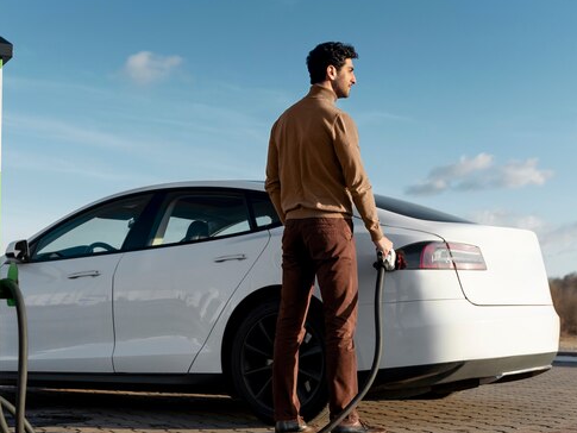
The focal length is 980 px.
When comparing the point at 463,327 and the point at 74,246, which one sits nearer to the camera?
the point at 463,327

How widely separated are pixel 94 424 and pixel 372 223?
239 centimetres

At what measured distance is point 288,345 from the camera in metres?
5.65

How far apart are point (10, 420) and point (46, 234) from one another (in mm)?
1557

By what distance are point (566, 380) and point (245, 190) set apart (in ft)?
17.7

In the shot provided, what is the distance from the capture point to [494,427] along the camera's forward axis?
6251mm

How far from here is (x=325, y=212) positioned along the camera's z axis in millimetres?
5573

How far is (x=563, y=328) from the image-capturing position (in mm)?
34993

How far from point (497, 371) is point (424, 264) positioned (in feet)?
2.74

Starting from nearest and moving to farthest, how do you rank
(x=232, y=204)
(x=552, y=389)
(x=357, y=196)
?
(x=357, y=196), (x=232, y=204), (x=552, y=389)

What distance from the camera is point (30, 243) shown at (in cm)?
747

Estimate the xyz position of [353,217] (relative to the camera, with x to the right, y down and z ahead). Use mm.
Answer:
(414, 4, 6197)

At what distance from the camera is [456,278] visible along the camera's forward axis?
19.1 feet

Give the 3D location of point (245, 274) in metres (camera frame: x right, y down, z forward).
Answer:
(-0.28, 0.37, 6.30)

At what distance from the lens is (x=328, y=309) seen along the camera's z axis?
5.55 metres

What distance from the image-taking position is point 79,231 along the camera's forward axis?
7327 mm

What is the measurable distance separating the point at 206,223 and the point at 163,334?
0.81 metres

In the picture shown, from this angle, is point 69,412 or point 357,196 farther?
point 69,412

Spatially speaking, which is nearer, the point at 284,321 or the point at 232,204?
the point at 284,321

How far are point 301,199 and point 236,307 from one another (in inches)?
40.6

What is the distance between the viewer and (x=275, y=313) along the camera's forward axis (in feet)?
20.0

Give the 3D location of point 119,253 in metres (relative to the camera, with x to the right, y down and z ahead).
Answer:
(-1.20, 0.27, 6.94)

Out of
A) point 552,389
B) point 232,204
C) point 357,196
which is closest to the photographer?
point 357,196
